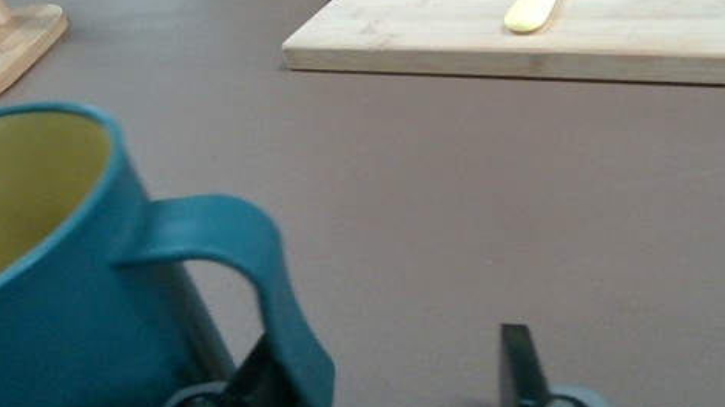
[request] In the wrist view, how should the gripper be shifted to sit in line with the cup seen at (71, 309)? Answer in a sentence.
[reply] The move is 2.0 inches left and 1.6 inches up.
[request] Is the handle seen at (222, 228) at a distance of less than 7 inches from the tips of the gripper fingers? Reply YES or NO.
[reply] YES
